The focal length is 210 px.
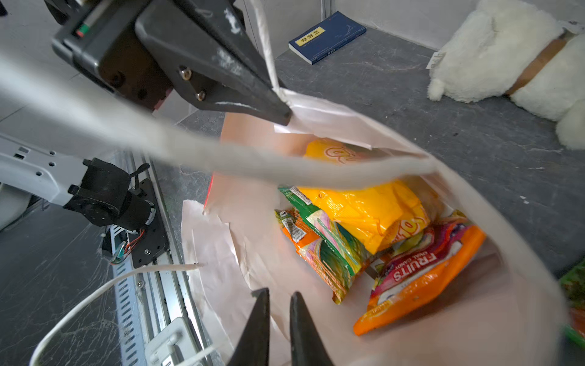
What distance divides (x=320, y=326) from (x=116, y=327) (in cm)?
35.1

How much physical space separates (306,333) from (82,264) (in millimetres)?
563

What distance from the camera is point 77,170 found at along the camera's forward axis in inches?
12.41

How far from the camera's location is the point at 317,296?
0.24 metres

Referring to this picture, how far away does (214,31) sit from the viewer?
0.330 feet

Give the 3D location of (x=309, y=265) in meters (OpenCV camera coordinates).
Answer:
(0.039, 0.102, 0.272)

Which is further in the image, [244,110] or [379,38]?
[379,38]

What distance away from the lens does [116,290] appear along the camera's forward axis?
37.6 cm

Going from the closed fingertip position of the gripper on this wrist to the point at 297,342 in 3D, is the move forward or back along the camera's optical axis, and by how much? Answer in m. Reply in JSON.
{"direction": "back", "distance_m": 0.031}

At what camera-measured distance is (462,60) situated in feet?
1.13

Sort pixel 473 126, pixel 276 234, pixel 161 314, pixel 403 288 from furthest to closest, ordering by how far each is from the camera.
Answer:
pixel 473 126, pixel 161 314, pixel 276 234, pixel 403 288

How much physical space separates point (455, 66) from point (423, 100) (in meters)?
0.07

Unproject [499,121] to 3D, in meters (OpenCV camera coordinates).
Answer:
(0.385, -0.101, 0.358)

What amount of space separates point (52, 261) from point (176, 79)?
585mm

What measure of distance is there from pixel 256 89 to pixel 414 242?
0.22 meters

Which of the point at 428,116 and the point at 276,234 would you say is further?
the point at 428,116

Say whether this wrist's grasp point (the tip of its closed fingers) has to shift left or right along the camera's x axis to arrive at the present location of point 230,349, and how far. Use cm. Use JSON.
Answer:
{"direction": "left", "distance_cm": 4.3}

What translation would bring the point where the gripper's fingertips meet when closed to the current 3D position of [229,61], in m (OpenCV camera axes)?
(-0.024, -0.107, 0.007)

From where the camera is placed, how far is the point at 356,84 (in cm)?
49.1

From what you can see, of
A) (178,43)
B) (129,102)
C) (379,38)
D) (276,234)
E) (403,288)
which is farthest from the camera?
(379,38)

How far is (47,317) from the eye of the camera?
0.38 meters

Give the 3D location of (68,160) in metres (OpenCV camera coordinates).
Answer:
(-0.322, -0.032, 0.310)

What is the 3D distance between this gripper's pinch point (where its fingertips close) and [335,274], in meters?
0.15

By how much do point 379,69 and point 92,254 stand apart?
2.469 feet

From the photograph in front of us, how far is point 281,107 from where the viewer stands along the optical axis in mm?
109

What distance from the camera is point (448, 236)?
187 mm

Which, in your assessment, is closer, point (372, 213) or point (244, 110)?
point (244, 110)
